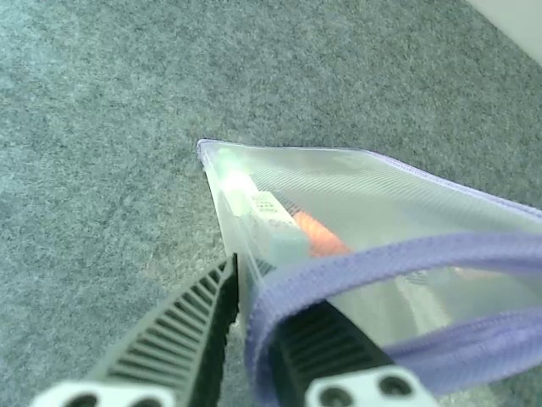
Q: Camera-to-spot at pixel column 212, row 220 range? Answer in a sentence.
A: The camera is 0.280 meters from the spot at pixel column 212, row 220.
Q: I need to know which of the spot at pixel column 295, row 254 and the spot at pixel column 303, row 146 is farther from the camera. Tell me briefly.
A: Probably the spot at pixel column 303, row 146.
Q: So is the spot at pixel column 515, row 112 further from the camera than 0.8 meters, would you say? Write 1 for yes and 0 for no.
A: 0
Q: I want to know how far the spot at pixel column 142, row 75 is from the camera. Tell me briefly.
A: I'd estimate 0.278 meters.
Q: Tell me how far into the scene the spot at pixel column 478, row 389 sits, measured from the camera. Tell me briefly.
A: I'd say 0.327 meters.
